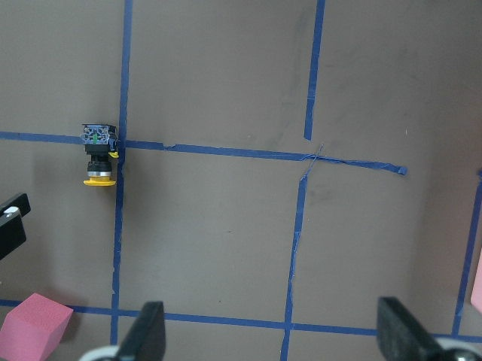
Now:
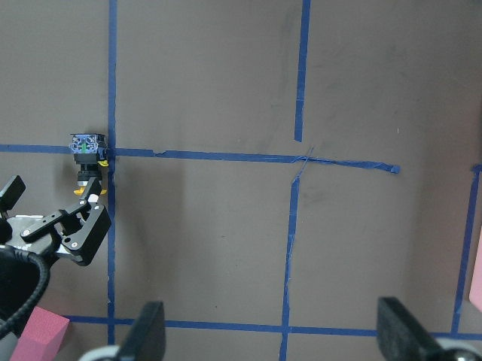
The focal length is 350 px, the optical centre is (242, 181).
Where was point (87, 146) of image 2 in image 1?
[99, 137]
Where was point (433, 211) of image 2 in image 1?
[438, 213]
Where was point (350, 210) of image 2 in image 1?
[356, 210]
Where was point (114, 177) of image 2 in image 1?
[123, 169]
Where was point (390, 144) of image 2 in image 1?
[398, 146]
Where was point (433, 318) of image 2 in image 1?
[434, 319]
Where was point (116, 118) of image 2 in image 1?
[127, 110]
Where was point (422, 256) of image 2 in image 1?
[425, 257]
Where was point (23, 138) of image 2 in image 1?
[34, 127]
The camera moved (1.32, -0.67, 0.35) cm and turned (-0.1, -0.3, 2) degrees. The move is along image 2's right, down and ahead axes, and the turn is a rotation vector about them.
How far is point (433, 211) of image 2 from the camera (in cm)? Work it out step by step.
In image 1: (438, 213)
Lens distortion: small
With the camera's turn undone = (438, 213) rotated by (0.1, 0.3, -2) degrees = (441, 206)
Shift in x = 441 - 433 = 8 px, too small to triangulate
Estimated depth: about 46.0 cm
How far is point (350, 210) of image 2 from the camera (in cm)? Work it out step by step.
In image 1: (356, 210)
Lens distortion: small
With the camera's turn undone = (356, 210) rotated by (0.1, 0.3, -2) degrees = (359, 205)
Shift in x = 359 - 350 = 9 px, too small to triangulate
Estimated depth: about 46.0 cm
